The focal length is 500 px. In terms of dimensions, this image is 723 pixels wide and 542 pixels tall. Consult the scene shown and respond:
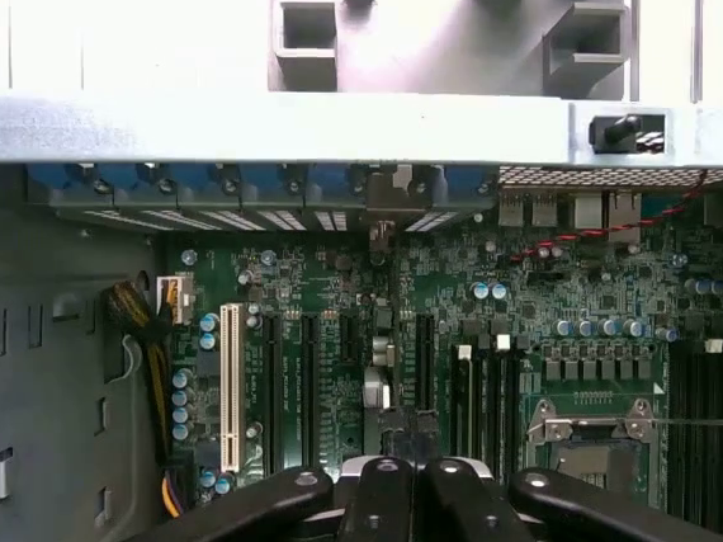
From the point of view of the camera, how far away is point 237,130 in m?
0.120

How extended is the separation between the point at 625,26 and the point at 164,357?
11.42 inches

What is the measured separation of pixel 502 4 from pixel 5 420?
30.7 centimetres

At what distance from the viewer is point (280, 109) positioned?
0.120 metres

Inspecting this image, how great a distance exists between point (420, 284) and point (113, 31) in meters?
0.224

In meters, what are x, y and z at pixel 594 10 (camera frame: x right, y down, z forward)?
(0.118, -0.132, 0.248)

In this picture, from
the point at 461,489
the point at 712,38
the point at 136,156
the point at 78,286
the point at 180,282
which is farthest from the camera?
the point at 712,38

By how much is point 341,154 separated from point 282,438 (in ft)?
0.629

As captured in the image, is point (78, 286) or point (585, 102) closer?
point (585, 102)

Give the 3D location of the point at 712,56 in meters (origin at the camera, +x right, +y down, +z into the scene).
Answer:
(0.214, -0.131, 0.297)

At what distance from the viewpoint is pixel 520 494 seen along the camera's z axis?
0.316 feet

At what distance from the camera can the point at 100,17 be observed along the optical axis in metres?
0.284

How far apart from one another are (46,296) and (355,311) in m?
0.144

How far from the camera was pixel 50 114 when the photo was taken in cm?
11.8

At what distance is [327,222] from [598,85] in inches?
7.58

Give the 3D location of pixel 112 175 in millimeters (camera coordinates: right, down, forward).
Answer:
(-73, -28, 149)

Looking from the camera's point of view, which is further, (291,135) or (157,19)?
(157,19)

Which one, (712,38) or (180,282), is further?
(712,38)

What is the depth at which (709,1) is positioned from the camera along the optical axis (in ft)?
0.977

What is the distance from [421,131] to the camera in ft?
0.397

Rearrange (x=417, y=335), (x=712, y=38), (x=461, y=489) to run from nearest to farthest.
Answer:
(x=461, y=489) < (x=417, y=335) < (x=712, y=38)

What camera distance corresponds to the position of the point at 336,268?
0.270 meters

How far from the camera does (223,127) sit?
0.119 metres
